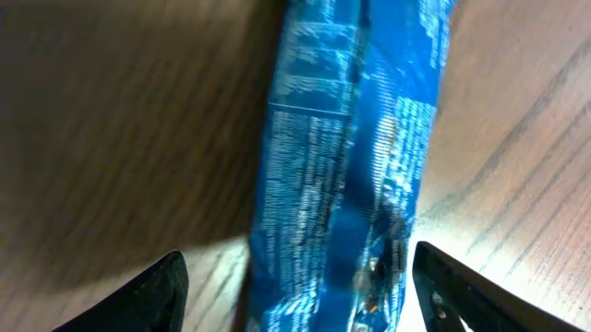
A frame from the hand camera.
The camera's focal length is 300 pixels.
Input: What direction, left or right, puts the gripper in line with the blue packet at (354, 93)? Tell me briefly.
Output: Going by the photo, right.
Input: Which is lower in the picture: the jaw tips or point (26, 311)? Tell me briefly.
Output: In the picture, point (26, 311) appears lower than the jaw tips.
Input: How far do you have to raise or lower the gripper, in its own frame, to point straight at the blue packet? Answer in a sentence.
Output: Offset is 54 mm up.
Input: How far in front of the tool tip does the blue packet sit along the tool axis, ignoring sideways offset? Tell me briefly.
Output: Approximately 14 mm.
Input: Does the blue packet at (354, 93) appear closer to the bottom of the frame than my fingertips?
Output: No.
